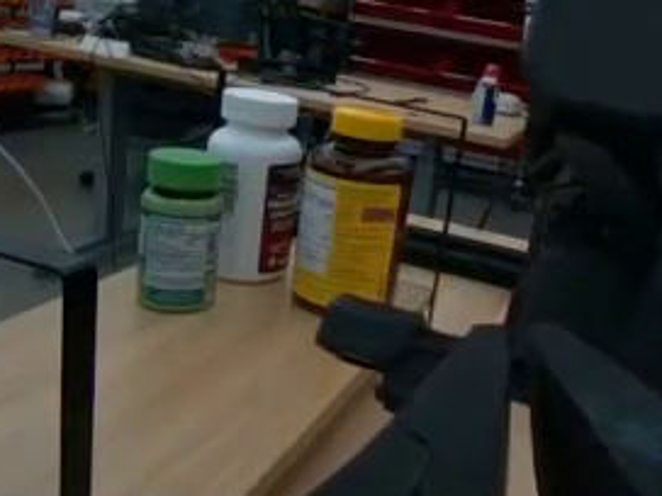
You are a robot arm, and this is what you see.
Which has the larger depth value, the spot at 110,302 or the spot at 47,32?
The spot at 47,32.
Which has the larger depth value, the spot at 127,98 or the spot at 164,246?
The spot at 127,98.
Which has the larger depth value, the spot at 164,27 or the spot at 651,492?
The spot at 164,27.
